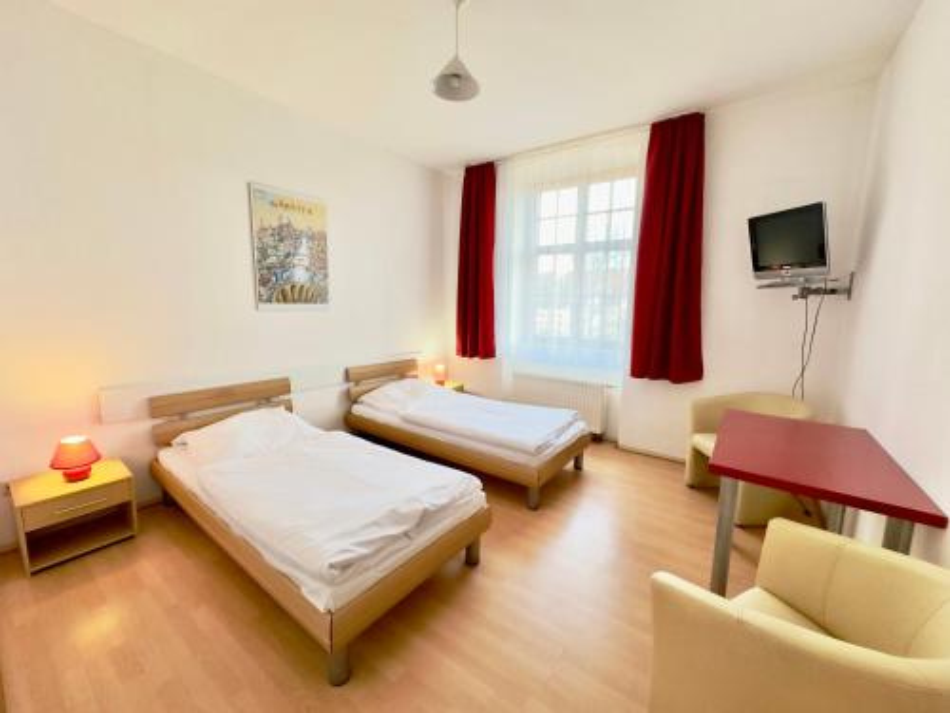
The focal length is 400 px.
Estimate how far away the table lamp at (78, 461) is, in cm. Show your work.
Edge pixels: (90, 439), (64, 480)
Real size: about 26.4 cm
Size in the image = sqrt((90 - 64)^2 + (480 - 439)^2) = 49 px
Depth = focal length * real size / size in the image = 400 * 26.4 / 49 = 215.5 cm
